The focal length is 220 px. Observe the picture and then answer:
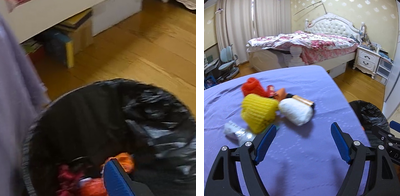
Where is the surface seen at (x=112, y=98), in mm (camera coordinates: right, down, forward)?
(25, 0, 380)

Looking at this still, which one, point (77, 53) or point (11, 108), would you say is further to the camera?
point (77, 53)

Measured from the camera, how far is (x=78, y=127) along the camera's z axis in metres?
0.369

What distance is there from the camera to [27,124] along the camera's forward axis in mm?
375

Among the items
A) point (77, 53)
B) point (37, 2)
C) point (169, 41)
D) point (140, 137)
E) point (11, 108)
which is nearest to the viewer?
point (11, 108)

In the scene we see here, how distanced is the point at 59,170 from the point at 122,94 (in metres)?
0.170

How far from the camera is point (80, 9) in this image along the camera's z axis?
3.483 feet

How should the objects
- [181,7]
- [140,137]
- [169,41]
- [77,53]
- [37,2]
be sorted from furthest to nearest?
[181,7]
[169,41]
[77,53]
[37,2]
[140,137]

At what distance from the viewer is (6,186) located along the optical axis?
0.653ft

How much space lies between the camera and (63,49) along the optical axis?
1067 mm

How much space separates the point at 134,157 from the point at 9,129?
0.708 ft

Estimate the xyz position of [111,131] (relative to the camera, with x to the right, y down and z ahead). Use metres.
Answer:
(0.025, 0.058, 0.382)

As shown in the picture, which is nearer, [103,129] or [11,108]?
[11,108]

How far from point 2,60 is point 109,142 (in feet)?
0.735

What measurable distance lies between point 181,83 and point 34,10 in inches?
31.26

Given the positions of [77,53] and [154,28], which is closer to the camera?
[77,53]

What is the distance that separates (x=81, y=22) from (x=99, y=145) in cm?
85.3

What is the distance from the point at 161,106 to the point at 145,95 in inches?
1.34

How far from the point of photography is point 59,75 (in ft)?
3.546

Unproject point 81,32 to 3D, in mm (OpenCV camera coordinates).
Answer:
(-77, -346, 1126)

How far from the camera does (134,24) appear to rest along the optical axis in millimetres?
1484

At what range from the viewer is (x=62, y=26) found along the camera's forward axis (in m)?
1.044

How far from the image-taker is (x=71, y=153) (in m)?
0.371
